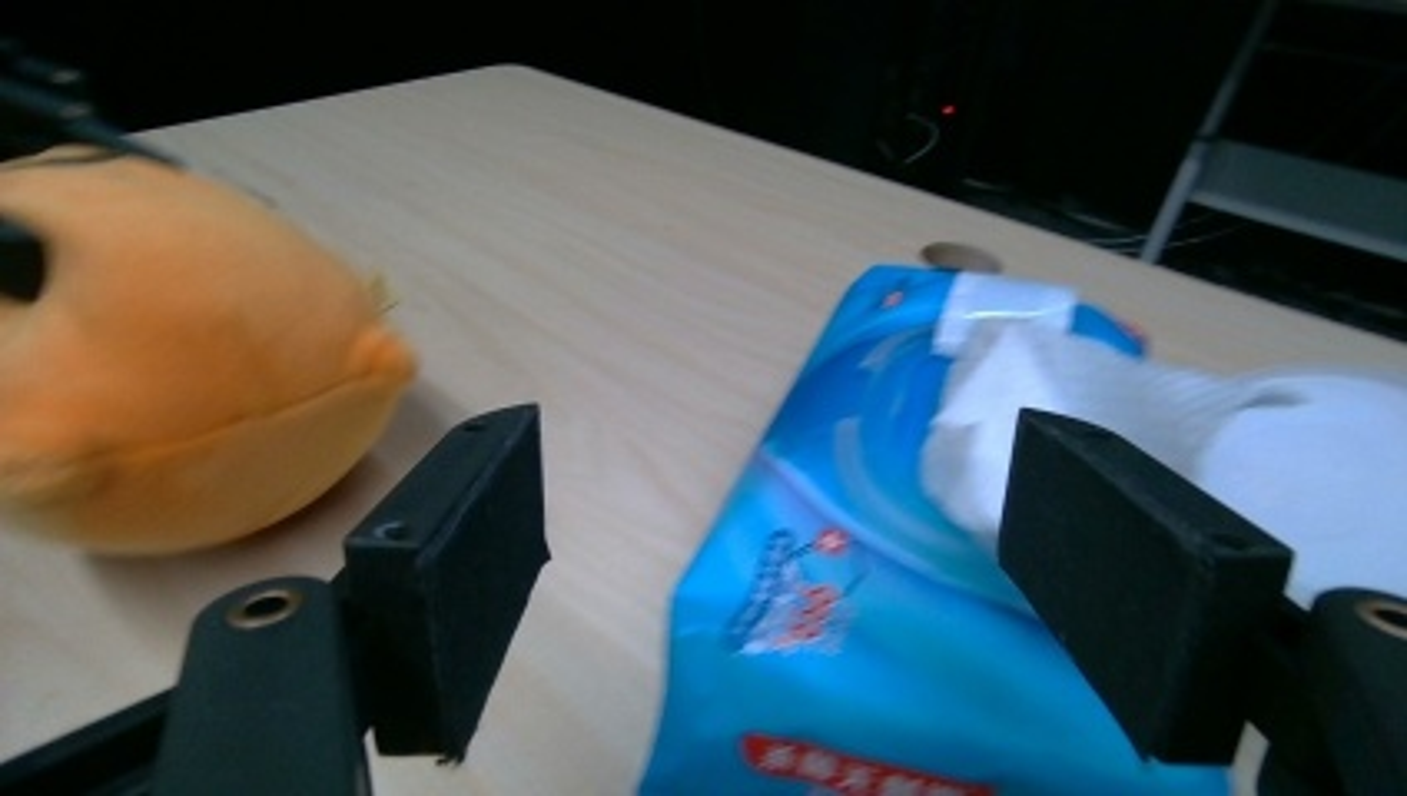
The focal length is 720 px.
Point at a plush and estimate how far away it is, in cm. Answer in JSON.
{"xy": [207, 359], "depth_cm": 19.6}
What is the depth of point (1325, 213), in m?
1.55
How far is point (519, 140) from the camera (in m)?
0.58
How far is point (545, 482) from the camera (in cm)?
27.6
